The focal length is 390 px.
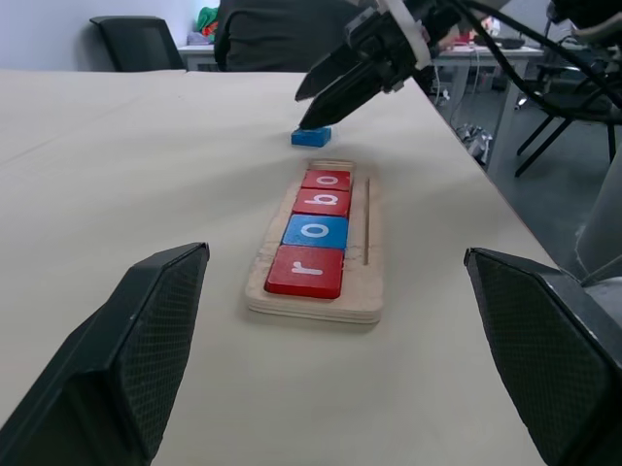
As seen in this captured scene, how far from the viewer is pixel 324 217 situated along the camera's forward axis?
0.20 metres

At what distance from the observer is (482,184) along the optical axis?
0.886ft

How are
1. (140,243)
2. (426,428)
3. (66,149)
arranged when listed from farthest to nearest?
(66,149) > (140,243) > (426,428)

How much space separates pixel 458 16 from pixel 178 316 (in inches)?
11.16

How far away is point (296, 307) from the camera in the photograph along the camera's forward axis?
152 mm

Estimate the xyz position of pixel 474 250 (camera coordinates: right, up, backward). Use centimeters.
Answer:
(4.5, -0.4, -10.2)

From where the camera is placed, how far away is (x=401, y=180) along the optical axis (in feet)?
0.89

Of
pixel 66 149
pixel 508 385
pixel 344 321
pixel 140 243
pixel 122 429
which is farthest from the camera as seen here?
pixel 66 149

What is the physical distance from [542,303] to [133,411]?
0.241 ft

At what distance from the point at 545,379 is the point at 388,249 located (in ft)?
0.44

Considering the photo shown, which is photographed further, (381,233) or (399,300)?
(381,233)

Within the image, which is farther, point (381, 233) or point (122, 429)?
point (381, 233)

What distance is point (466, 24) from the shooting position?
0.891 ft

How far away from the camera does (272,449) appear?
10.0 cm

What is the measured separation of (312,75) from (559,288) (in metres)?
0.31

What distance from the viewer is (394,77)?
27.2cm

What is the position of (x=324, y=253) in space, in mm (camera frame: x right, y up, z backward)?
(7, -7, -173)

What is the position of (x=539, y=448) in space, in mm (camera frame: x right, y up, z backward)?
(44, -40, -72)

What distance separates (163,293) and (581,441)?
0.07 meters

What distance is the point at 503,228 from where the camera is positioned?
223mm

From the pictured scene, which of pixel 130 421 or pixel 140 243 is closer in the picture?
pixel 130 421

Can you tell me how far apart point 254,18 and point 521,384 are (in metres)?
1.13

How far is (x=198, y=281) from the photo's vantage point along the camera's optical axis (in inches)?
3.84
